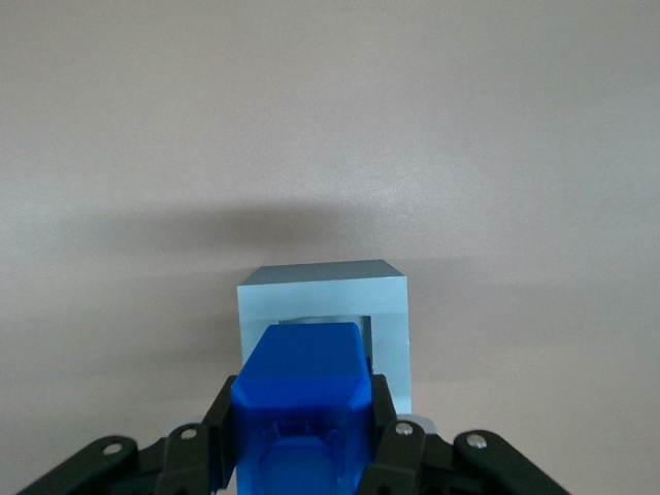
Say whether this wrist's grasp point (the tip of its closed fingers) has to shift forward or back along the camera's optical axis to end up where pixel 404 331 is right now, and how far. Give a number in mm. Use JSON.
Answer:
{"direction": "forward", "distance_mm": 60}

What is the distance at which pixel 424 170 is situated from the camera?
28.6 centimetres

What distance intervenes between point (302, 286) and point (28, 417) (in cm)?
24.4

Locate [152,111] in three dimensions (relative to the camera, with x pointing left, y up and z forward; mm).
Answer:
(128, 95, 276)

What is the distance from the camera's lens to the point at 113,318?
0.937 ft

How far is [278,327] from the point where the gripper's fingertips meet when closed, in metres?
0.04

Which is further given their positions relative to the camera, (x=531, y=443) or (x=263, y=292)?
(x=531, y=443)

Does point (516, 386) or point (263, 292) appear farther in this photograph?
point (516, 386)

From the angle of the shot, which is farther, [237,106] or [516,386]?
[516,386]

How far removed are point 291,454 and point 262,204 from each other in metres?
0.20

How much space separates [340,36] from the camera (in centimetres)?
27.7

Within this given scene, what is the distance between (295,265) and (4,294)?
0.21 m

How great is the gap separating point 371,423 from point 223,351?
19.2 centimetres

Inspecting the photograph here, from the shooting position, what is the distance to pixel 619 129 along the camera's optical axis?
11.34 inches

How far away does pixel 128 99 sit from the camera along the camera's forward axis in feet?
0.90

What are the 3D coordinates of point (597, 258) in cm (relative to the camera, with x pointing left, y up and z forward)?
(-19.7, -0.8, 29.5)

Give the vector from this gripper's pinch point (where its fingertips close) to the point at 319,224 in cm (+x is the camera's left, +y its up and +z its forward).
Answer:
(0.1, 7.0, 13.1)

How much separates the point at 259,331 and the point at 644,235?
289 millimetres

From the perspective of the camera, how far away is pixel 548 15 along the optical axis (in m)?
0.28

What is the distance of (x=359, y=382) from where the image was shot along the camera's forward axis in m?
0.13

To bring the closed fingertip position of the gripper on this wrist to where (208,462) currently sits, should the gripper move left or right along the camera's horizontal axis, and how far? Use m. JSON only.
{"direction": "left", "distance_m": 0.022}

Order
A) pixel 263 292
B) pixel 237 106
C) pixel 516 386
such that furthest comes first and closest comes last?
1. pixel 516 386
2. pixel 237 106
3. pixel 263 292

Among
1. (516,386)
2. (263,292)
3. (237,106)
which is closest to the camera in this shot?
(263,292)

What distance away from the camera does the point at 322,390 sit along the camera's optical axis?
0.409 ft

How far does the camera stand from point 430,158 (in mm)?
285

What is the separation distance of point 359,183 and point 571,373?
217 mm

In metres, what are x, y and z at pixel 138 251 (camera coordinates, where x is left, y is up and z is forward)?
(0.140, -0.002, 0.283)
